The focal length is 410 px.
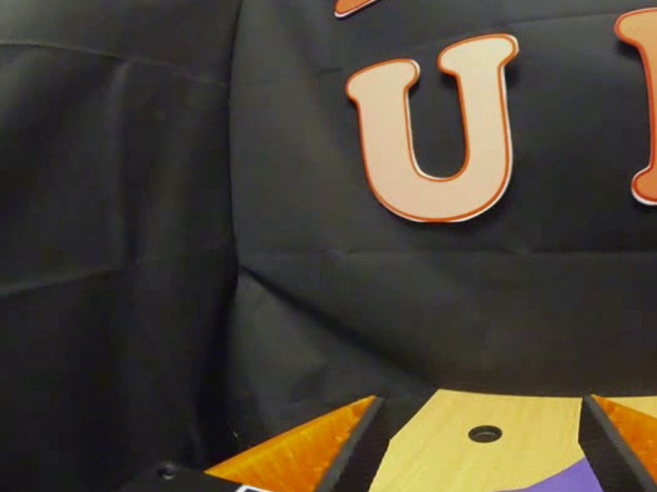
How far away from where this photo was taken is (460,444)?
569 mm

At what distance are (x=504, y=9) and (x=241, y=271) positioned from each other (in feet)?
3.061

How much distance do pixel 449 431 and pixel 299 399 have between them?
1.402ft

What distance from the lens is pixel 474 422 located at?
2.083ft

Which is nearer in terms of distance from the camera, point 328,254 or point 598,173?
point 598,173

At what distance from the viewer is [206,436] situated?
0.855 meters

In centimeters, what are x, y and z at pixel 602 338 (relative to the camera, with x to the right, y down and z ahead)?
(44.9, 19.1, 55.0)

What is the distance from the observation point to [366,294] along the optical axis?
86.4 centimetres

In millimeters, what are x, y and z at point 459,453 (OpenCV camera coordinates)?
(175, 382, 543)

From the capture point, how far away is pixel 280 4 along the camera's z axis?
3.082 ft

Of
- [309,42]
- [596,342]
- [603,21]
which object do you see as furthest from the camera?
[309,42]

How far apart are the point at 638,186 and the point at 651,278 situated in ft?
0.562

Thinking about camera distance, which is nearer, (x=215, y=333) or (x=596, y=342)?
(x=596, y=342)

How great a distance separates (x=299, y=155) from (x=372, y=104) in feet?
0.752

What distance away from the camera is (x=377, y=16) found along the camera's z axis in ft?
2.417

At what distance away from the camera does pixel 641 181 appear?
0.430 m

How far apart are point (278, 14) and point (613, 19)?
85.9 cm

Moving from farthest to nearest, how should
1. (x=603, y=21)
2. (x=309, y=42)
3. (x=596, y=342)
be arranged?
(x=309, y=42) > (x=596, y=342) > (x=603, y=21)

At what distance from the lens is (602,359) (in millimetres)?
562

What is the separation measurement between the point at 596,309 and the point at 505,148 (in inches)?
13.50

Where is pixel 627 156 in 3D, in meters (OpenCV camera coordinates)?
(0.414, -0.148, 0.439)

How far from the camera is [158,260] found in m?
0.862

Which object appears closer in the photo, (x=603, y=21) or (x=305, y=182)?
(x=603, y=21)
